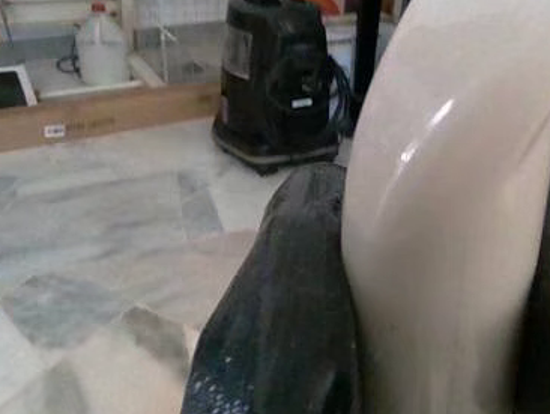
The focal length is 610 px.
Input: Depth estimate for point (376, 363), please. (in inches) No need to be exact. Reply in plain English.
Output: From the lens, point (376, 363) is about 3 inches away.
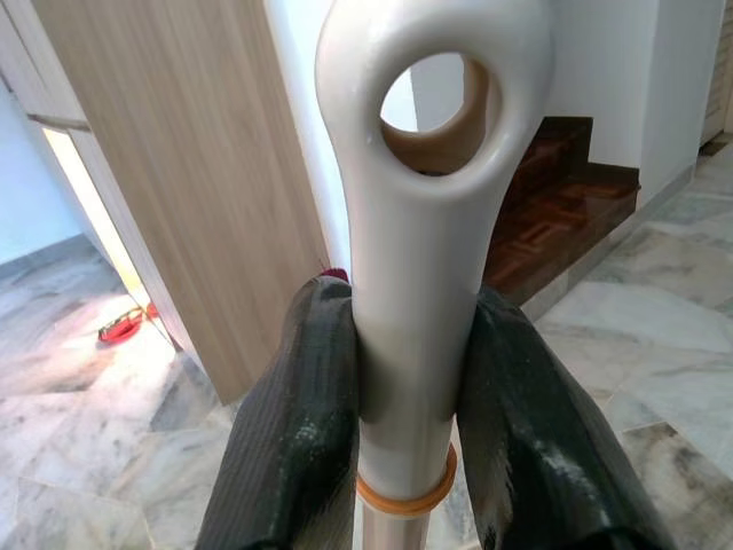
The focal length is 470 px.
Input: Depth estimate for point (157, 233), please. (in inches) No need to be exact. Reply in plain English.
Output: From the lens, point (157, 233) is about 40 inches away.
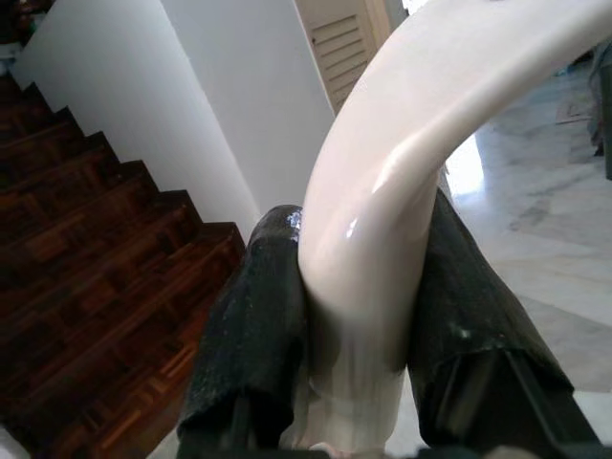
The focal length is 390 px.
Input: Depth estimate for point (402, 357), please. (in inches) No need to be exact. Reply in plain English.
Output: From the lens, point (402, 357) is about 3 inches away.
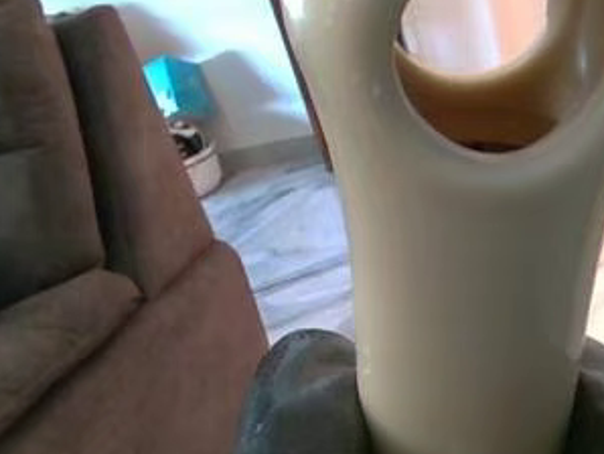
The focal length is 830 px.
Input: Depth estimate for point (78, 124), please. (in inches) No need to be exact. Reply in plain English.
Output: From the lens, point (78, 124) is about 42 inches away.
